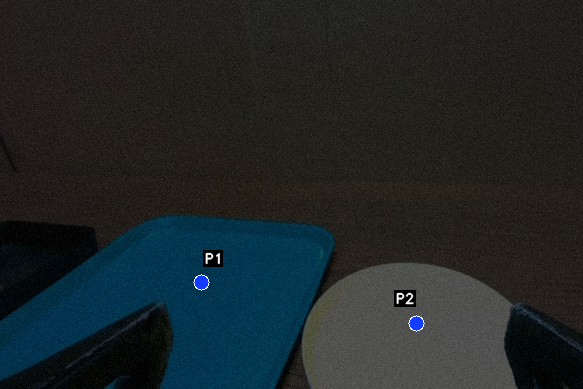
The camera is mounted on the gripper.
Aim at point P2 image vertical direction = down
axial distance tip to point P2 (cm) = 17.2
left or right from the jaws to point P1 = left
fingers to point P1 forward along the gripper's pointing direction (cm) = 25.1
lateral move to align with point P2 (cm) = 7.2 right
